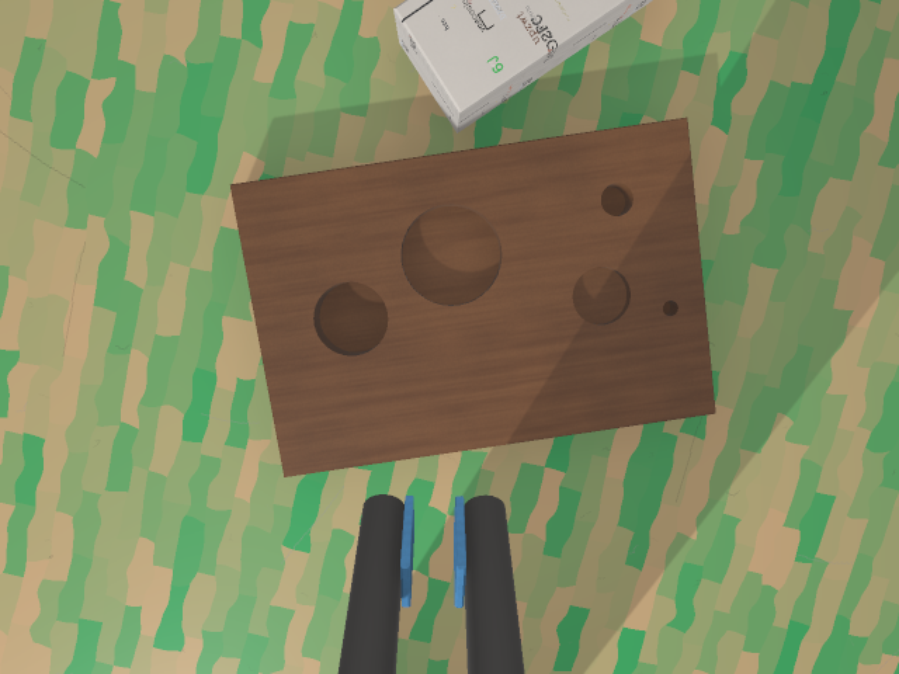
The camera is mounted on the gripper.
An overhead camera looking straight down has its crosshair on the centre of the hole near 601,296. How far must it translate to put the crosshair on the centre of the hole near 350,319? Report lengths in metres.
0.10

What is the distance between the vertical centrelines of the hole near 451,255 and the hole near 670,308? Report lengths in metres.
0.09

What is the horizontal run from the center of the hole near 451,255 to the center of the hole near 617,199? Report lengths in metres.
0.07

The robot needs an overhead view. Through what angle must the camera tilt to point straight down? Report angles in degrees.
6

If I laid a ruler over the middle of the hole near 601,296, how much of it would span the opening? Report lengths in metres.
0.02

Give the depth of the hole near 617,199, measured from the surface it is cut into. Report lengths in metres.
0.01

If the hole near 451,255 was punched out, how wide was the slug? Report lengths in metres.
0.04

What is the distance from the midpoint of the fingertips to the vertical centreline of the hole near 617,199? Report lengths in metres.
0.11

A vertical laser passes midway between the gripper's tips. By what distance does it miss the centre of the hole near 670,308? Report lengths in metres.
0.10

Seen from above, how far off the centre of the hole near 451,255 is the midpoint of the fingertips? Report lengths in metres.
0.07

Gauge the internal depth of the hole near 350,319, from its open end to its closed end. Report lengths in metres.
0.01

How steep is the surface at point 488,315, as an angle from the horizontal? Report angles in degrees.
0

